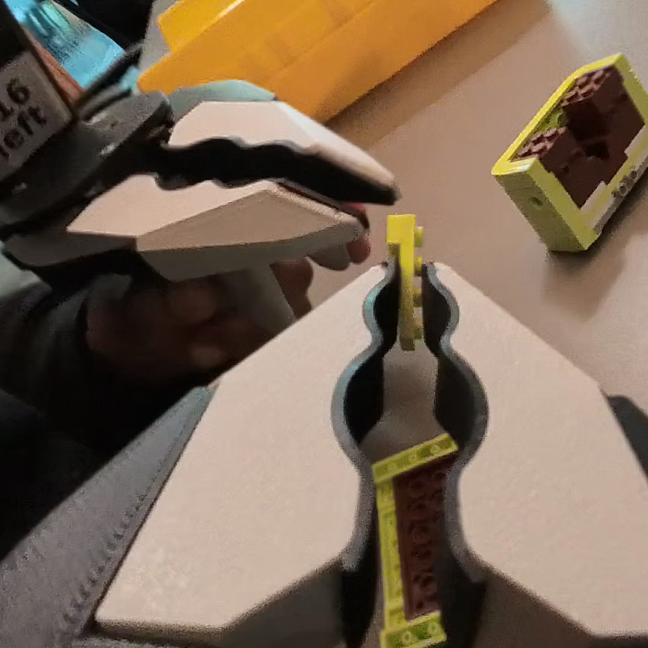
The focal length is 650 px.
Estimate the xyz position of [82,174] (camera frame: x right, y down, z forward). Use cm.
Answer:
(-7.5, -4.8, 22.3)

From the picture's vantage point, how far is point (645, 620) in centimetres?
6.1

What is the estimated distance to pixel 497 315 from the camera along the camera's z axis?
0.109 metres

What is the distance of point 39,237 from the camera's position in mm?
219

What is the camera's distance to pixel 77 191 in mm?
221

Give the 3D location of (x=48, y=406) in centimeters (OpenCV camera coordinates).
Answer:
(-12.5, 3.8, 32.8)

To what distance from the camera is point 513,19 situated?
16.46 inches

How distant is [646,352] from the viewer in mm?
193

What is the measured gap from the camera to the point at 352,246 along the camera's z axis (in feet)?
0.710

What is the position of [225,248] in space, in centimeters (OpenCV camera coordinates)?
(-2.3, -1.9, 17.1)

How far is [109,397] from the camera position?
31.3cm

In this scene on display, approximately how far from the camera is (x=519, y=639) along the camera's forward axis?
6.8 cm
